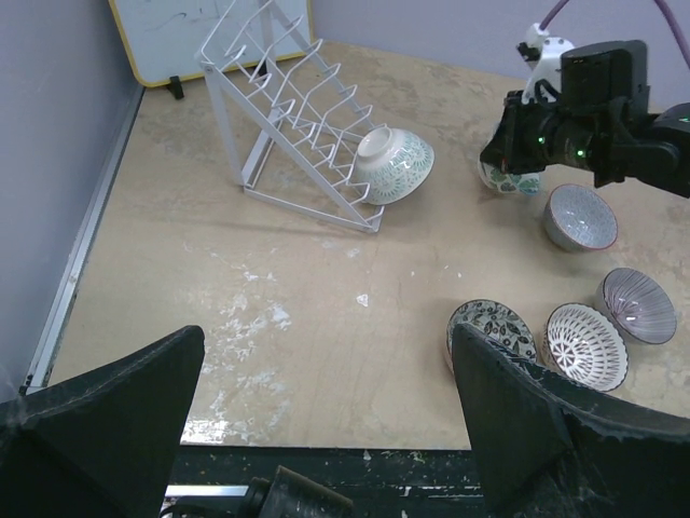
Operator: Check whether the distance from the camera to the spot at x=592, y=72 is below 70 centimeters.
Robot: Yes
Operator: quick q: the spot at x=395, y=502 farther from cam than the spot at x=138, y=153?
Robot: No
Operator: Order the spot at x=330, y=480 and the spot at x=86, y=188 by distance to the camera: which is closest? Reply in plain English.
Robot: In the comparison between the spot at x=330, y=480 and the spot at x=86, y=188, the closer to the camera is the spot at x=330, y=480.
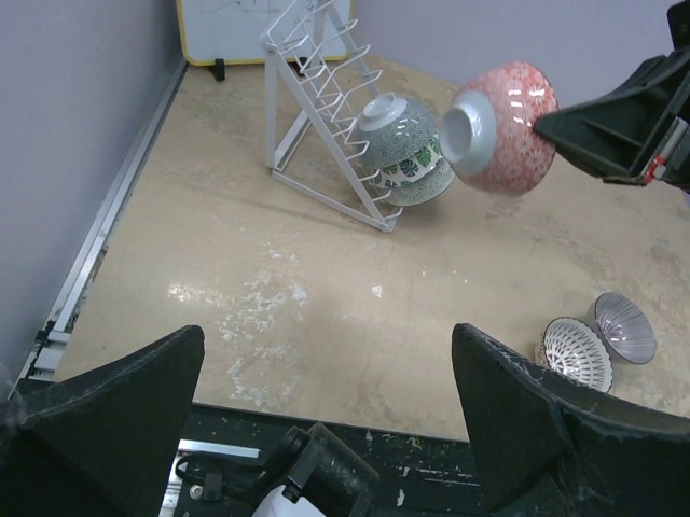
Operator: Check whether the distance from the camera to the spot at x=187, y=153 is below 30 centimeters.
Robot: No
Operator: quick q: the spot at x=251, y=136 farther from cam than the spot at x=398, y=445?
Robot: Yes
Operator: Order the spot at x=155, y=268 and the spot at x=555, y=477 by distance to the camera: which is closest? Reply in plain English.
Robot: In the comparison between the spot at x=155, y=268 and the spot at x=555, y=477, the closer to the camera is the spot at x=555, y=477.
